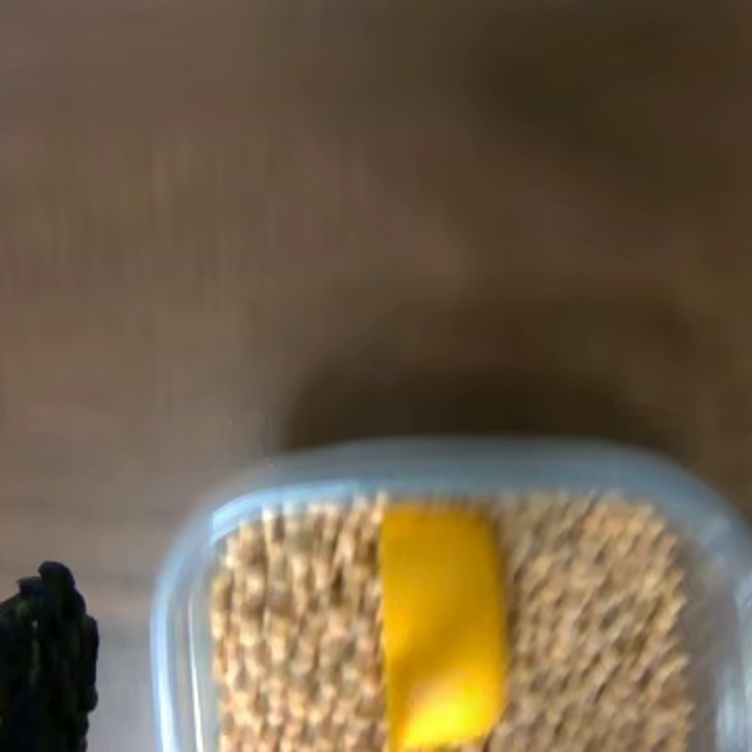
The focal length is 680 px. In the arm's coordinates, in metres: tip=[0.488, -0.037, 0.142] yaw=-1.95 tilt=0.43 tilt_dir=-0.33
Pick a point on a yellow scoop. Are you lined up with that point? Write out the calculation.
Yellow scoop: pixel (439, 615)
Where the gripper would land: (415, 503)
Error right in the picture ≈ 0.006 m
Error up in the picture ≈ -0.024 m
Picture right, in the arm's axes = (cos(yaw), sin(yaw)) = (cos(-1.95), sin(-1.95)) = (-0.370, -0.929)
Picture up, in the arm's axes = (-sin(yaw), cos(yaw)) = (0.929, -0.370)
Move = error right × picture right + error up × picture up = 0.006 × (-0.370, -0.929) + (-0.024) × (0.929, -0.370) = (-0.025, 0.003) m
Goal = tip + move = (0.488, -0.037) + (-0.025, 0.003) = (0.463, -0.034) m
Distance to move = √((-0.025)² + 0.003²) = 0.025 m
Lined up (within 0.02 m)? 0.025 ≥ 0.02, so no
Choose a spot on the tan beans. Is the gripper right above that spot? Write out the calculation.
Tan beans: pixel (291, 629)
Where the gripper would land: (415, 503)
Error right in the picture ≈ -0.034 m
Error up in the picture ≈ -0.036 m
Picture right, in the arm's axes = (cos(yaw), sin(yaw)) = (cos(-1.95), sin(-1.95)) = (-0.370, -0.929)
Picture up, in the arm's axes = (-sin(yaw), cos(yaw)) = (0.929, -0.370)
Move = error right × picture right + error up × picture up = -0.034 × (-0.370, -0.929) + (-0.036) × (0.929, -0.370) = (-0.021, 0.045) m
Goal = tip + move = (0.488, -0.037) + (-0.021, 0.045) = (0.467, 0.008) m
Distance to move = √((-0.021)² + 0.045²) = 0.050 m
Lined up (within 0.02 m)? 0.050 ≥ 0.02, so no
